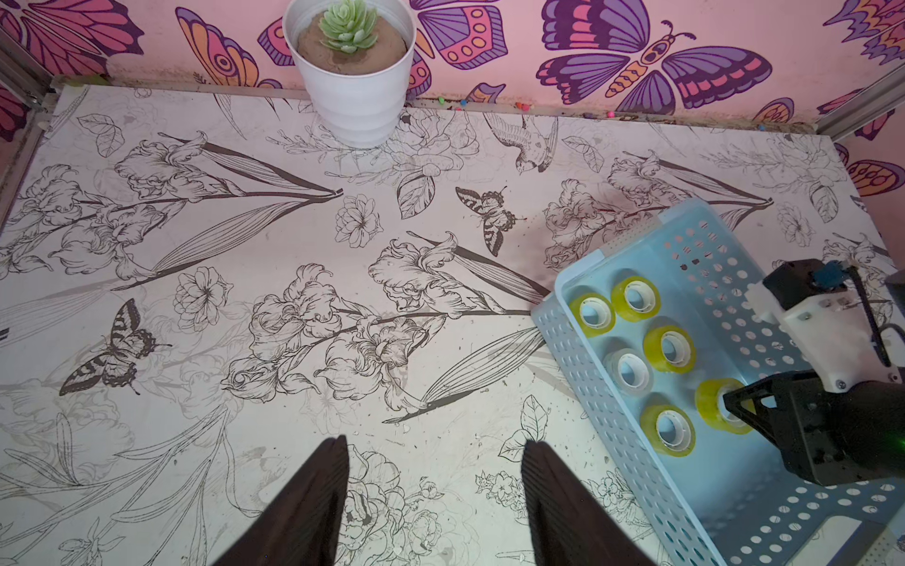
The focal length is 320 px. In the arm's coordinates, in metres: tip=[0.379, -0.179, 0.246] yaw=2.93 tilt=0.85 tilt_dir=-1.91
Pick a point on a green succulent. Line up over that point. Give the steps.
Green succulent: at (349, 24)
Spot straight below the gripper: (405, 425)
Error right in the picture ~ -0.070 m
Error up in the picture ~ 0.334 m
Picture right, in the arm's axes = (cos(yaw), sin(yaw)) = (cos(2.93), sin(2.93)) = (-0.978, 0.210)
Picture up, in the arm's axes = (-sin(yaw), cos(yaw)) = (-0.210, -0.978)
Move = error right * picture right + error up * picture up = -0.070 * (-0.978, 0.210) + 0.334 * (-0.210, -0.978) = (-0.002, -0.341) m
New position = tip + move = (0.379, -0.179) + (-0.002, -0.341) = (0.377, -0.520) m
Distance to move = sqrt((-0.002)**2 + (-0.341)**2) = 0.341 m
Lined up before the move (within 0.02 m)? 0.341 >= 0.02, so no
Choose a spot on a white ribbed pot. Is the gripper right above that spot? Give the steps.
White ribbed pot: at (352, 97)
Spot straight below the gripper: (405, 425)
Error right in the picture ~ -0.066 m
Error up in the picture ~ 0.282 m
Picture right, in the arm's axes = (cos(yaw), sin(yaw)) = (cos(2.93), sin(2.93)) = (-0.978, 0.210)
Picture up, in the arm's axes = (-sin(yaw), cos(yaw)) = (-0.210, -0.978)
Move = error right * picture right + error up * picture up = -0.066 * (-0.978, 0.210) + 0.282 * (-0.210, -0.978) = (0.005, -0.290) m
New position = tip + move = (0.379, -0.179) + (0.005, -0.290) = (0.384, -0.469) m
Distance to move = sqrt(0.005**2 + (-0.290)**2) = 0.290 m
Lined up (within 0.02 m)? 0.290 >= 0.02, so no
